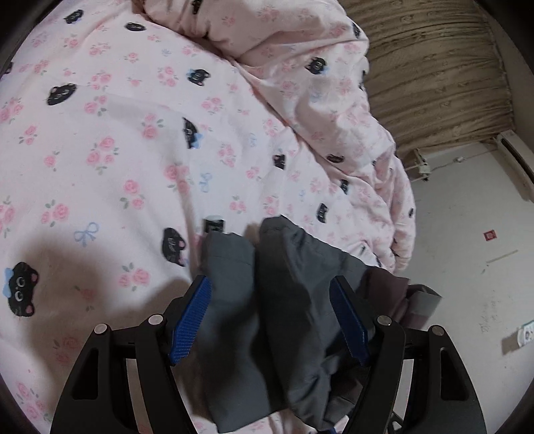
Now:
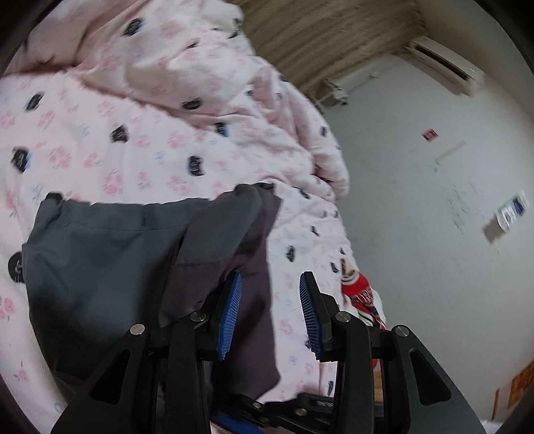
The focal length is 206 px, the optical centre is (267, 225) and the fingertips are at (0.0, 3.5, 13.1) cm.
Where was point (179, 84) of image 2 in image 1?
[337, 141]
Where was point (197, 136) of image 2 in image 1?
[330, 188]
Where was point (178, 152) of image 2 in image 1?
[314, 196]
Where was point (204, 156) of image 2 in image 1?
[330, 207]
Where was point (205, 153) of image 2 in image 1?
[331, 204]
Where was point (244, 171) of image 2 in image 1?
[350, 230]
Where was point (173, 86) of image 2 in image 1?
[331, 139]
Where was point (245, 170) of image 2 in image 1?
[351, 229]
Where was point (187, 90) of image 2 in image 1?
[339, 147]
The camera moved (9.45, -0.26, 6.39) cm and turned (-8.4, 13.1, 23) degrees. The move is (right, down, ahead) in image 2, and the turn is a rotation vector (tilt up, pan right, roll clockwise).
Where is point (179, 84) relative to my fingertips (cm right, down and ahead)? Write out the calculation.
Match in image 1: (337, 141)
Lens distortion: too large to triangulate
Depth ≈ 20.9 cm
Right of the camera ≈ -11.8 cm
Down from the camera ≈ -18.9 cm
Offset = (right, down, depth) - fingertips = (-11.8, -18.9, 20.9) - (0.0, 3.5, 13.1) = (-11.8, -22.4, 7.8) cm
Between the fingers? no
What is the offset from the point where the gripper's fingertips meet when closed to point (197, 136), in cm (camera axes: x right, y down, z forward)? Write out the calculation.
Match in image 1: (330, 188)
Lens distortion: too large to triangulate
Depth ≈ 28.0 cm
Right of the camera ≈ -10.7 cm
Down from the camera ≈ -13.6 cm
Offset = (right, down, depth) - fingertips = (-10.7, -13.6, 28.0) - (0.0, 3.5, 13.1) = (-10.7, -17.1, 14.9) cm
Between the fingers? no
